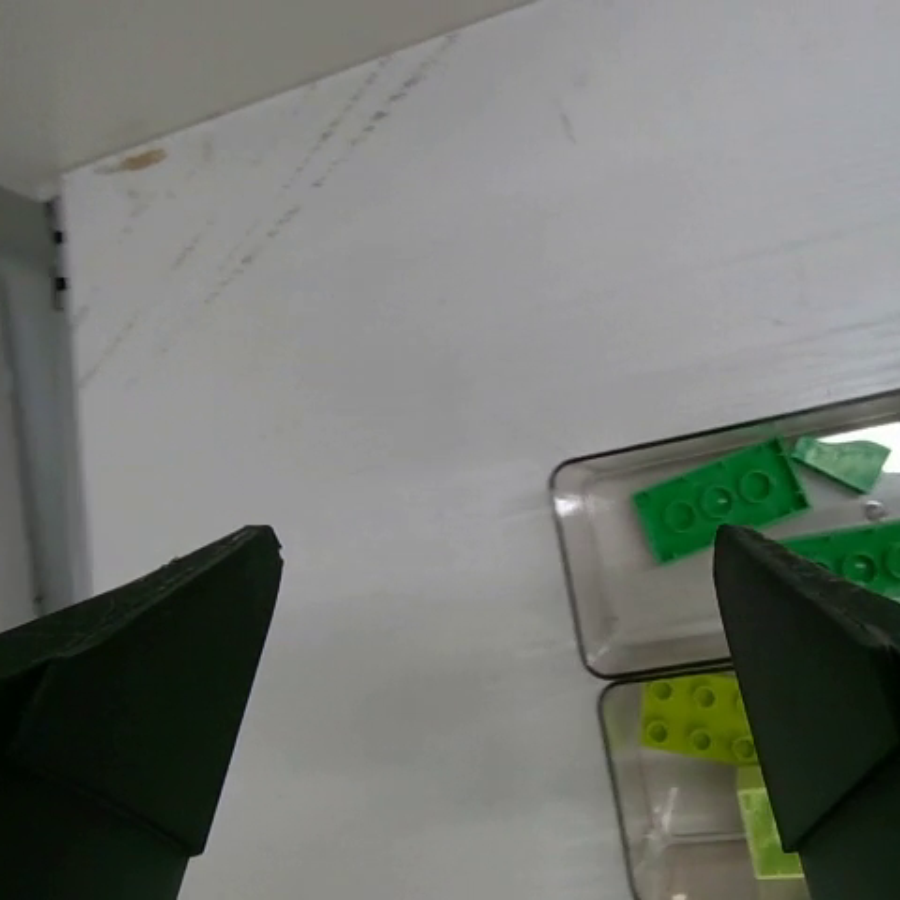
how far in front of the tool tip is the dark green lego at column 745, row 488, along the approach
roughly 9 centimeters
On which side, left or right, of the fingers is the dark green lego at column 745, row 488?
right
